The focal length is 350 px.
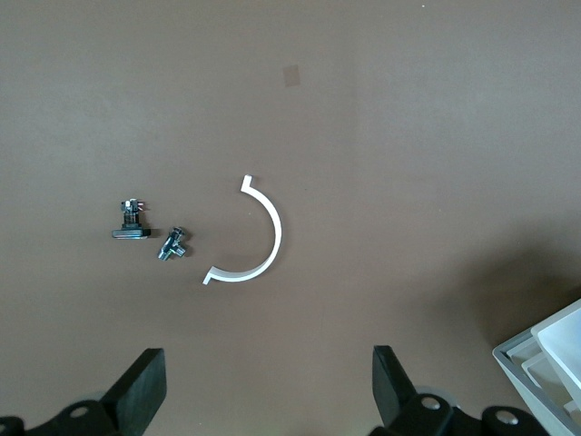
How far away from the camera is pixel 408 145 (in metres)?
0.549

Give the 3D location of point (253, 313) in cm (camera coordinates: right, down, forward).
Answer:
(-6.9, 16.0, 61.1)

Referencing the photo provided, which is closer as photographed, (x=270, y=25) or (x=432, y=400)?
(x=432, y=400)

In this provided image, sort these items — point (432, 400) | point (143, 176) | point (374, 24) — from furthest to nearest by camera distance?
point (143, 176) > point (374, 24) > point (432, 400)

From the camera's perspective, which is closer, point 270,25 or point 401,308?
point 270,25

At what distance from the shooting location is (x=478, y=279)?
1.913ft

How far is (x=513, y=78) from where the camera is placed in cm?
52.5

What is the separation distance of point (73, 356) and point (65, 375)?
0.144ft

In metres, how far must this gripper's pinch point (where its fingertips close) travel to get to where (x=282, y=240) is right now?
0.422

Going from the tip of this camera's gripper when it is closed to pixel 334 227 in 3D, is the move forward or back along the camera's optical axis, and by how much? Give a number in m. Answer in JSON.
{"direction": "forward", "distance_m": 0.413}

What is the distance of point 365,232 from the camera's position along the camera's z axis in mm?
577

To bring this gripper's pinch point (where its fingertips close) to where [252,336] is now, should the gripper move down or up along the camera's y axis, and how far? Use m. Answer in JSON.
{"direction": "down", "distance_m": 0.139}

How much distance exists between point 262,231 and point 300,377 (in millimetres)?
275

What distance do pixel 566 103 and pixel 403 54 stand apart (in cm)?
25.9

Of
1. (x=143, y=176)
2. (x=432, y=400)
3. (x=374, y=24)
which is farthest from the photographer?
(x=143, y=176)

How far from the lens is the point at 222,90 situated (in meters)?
0.545

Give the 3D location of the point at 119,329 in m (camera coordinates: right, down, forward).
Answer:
(-0.312, 0.193, 0.628)

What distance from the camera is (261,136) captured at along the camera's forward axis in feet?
1.824

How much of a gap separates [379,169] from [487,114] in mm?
183

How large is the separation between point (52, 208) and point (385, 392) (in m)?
0.646

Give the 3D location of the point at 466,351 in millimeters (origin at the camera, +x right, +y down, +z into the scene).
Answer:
(301, 226, 607)

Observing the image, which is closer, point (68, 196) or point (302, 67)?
point (302, 67)

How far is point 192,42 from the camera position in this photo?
21.04 inches

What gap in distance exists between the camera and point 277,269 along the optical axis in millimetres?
594

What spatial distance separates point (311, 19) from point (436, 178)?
12.15 inches

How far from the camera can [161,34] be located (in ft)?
1.753

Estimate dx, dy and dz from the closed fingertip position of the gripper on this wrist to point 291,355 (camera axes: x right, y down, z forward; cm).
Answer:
(0.8, 17.5, 45.8)
